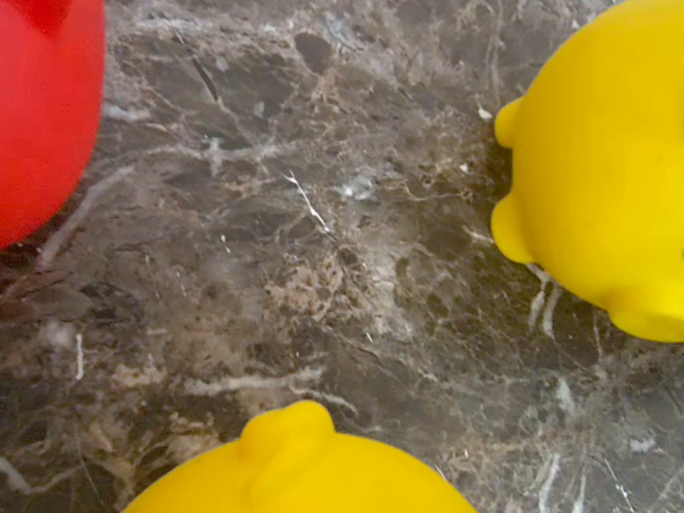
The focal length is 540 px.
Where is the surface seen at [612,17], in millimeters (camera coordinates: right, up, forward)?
(94, 79, 202)

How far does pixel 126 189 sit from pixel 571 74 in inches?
6.27

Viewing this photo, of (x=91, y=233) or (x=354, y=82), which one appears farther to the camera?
(x=354, y=82)

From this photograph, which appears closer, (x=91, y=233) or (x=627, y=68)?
(x=91, y=233)

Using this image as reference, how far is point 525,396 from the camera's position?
0.225m

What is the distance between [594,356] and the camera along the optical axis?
249 mm

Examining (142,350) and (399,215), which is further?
(399,215)

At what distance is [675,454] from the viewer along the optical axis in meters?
0.257

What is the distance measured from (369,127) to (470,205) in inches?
2.14

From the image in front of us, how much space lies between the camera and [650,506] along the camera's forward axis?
0.792 feet

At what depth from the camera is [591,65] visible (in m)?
0.195

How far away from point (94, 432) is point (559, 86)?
19.1 cm

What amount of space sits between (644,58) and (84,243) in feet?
0.601

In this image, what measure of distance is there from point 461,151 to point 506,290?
0.060 meters

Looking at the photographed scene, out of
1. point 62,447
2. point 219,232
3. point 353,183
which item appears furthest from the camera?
point 353,183

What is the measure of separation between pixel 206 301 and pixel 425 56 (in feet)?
0.485

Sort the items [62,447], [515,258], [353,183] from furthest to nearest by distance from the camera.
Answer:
1. [515,258]
2. [353,183]
3. [62,447]

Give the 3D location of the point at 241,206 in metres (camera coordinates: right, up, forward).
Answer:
(-0.036, 0.016, 0.188)

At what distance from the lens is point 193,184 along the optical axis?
18.2 centimetres

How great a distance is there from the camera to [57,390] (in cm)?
14.7

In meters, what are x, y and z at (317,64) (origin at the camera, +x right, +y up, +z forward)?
(-0.011, 0.072, 0.220)

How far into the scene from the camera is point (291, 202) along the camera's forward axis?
198 millimetres

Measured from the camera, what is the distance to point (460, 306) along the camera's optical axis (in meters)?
0.222
